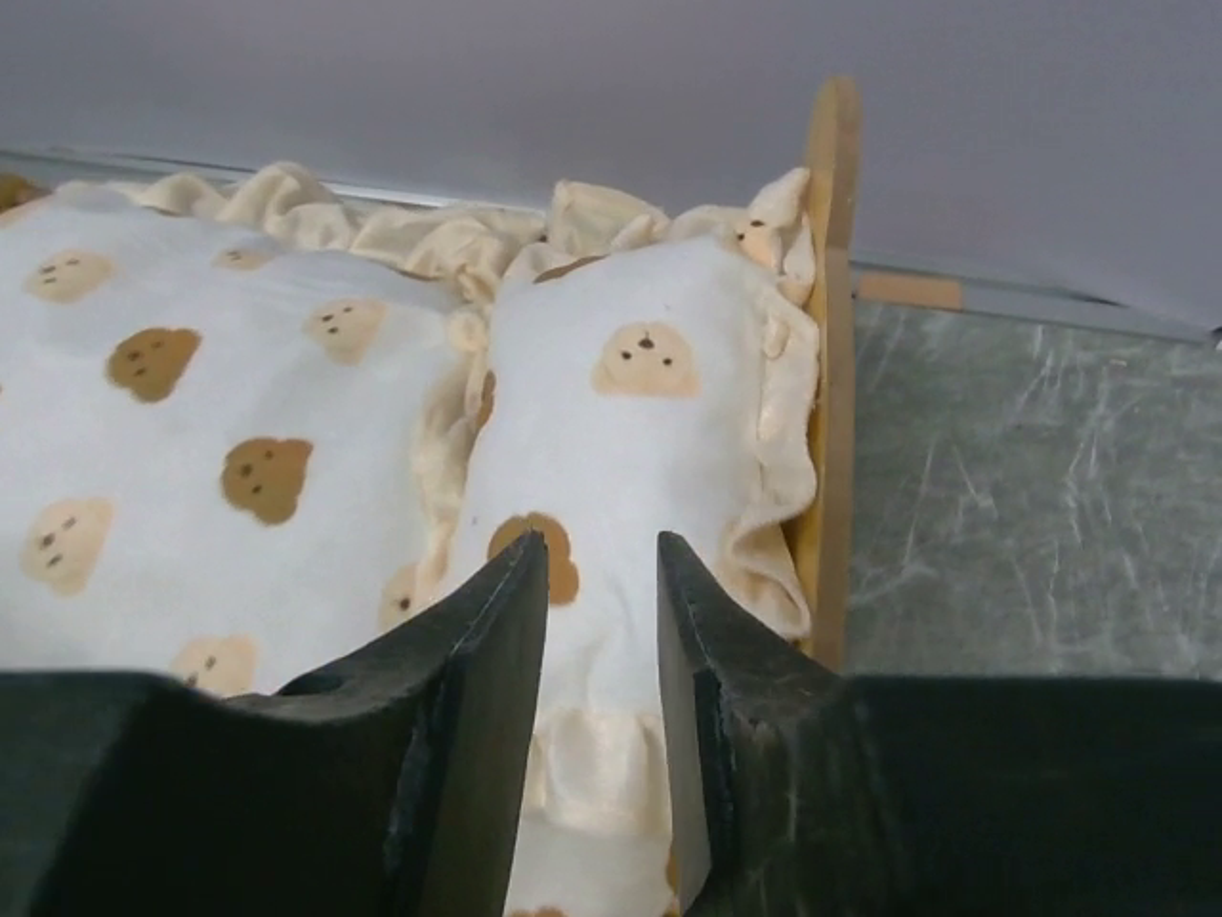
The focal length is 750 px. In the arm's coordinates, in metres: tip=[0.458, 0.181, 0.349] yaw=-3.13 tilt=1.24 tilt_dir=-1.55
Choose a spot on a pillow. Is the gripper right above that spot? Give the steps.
Pillow: at (214, 386)
Going straight down, the gripper lands at: (618, 623)
Offset right in the image: about -0.176 m
Offset up in the image: about 0.104 m
Image right, in the arm's axes = (cos(yaw), sin(yaw)) = (cos(-3.13), sin(-3.13)) = (-1.000, -0.012)
Image up, in the arm's axes = (-sin(yaw), cos(yaw)) = (0.012, -1.000)
Move = offset right * image right + offset up * image up = -0.176 * (-1.000, -0.012) + 0.104 * (0.012, -1.000) = (0.177, -0.102) m
New position = tip + move = (0.458, 0.181) + (0.177, -0.102) = (0.635, 0.079) m
Distance to move = sqrt(0.177^2 + (-0.102)^2) = 0.204 m
Lined up (within 0.02 m)? 0.204 >= 0.02, so no
